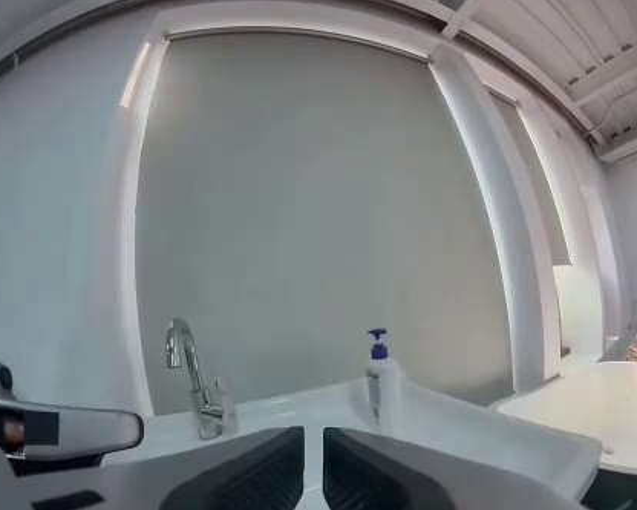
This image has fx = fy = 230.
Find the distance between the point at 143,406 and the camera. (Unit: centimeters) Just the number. 47.9
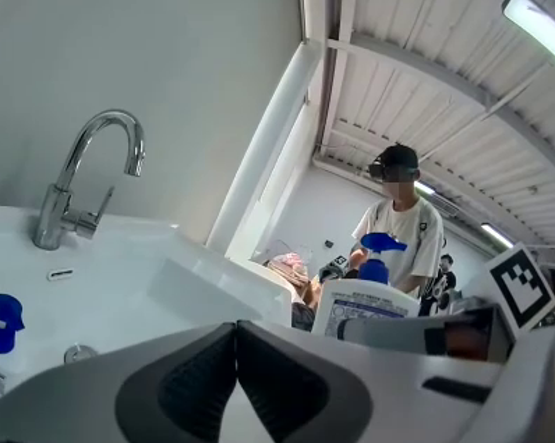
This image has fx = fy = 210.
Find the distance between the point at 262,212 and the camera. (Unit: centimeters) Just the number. 259.0
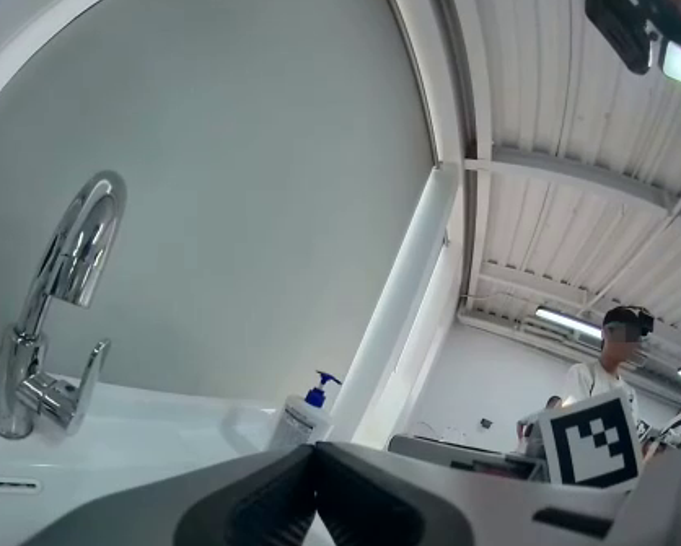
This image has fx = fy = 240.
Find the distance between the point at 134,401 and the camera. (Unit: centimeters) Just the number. 24.5
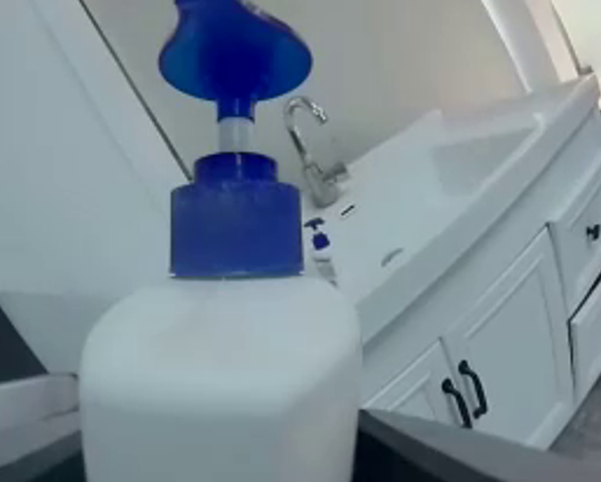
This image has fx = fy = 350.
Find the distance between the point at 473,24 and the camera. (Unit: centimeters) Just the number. 134.4
